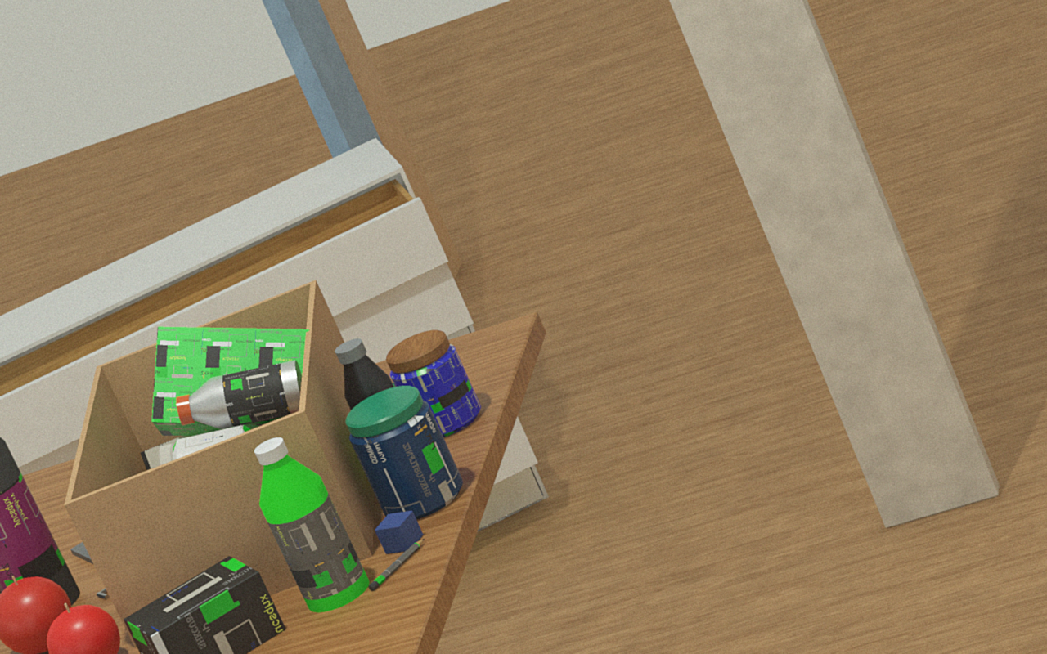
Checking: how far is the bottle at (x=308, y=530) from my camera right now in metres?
3.62m

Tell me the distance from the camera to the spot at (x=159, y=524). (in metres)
3.71m

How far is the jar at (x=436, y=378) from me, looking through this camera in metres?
3.92m

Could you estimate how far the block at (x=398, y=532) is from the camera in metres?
3.70m

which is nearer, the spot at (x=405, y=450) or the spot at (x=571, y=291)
the spot at (x=405, y=450)

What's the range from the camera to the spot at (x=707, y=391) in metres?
5.89m

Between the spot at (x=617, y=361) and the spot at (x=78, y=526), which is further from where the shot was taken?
the spot at (x=617, y=361)

